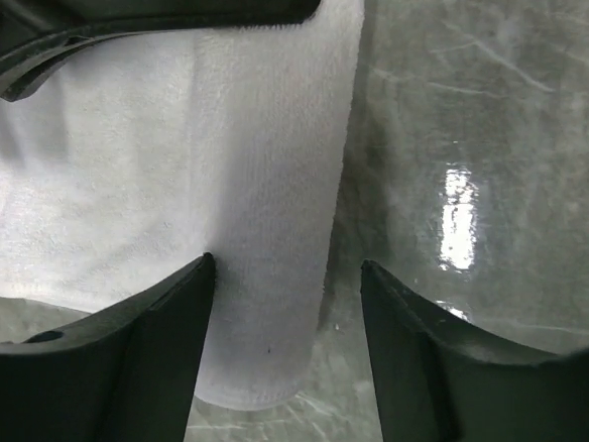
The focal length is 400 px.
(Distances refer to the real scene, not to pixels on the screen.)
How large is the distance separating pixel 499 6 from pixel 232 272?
152mm

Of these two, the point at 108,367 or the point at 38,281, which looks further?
the point at 38,281

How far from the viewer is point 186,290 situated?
114 millimetres

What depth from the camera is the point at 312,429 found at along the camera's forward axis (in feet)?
0.681

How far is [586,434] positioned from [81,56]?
22.6cm

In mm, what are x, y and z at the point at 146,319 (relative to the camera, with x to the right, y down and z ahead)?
(-33, 22, 88)

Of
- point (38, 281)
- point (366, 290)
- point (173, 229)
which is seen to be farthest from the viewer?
point (38, 281)

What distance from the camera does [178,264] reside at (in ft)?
0.668

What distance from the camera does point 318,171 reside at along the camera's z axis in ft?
0.494

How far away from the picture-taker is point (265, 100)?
0.469 feet

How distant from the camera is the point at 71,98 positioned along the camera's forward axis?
0.198 metres

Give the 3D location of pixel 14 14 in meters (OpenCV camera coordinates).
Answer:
(-0.077, -0.057, 0.109)

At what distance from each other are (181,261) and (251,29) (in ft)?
0.383

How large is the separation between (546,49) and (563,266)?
0.301 ft

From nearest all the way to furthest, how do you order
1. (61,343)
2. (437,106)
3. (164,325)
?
(61,343)
(164,325)
(437,106)

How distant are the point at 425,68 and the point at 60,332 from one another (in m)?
0.159

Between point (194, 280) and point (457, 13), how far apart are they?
5.77 inches

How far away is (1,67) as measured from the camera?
112mm

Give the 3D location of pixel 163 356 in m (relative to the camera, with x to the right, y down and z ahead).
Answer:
(-0.032, 0.034, 0.099)

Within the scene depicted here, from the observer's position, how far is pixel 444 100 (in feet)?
0.544

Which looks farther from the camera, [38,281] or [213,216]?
[38,281]

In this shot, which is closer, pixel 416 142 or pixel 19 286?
pixel 416 142

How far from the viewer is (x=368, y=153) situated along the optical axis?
176 millimetres
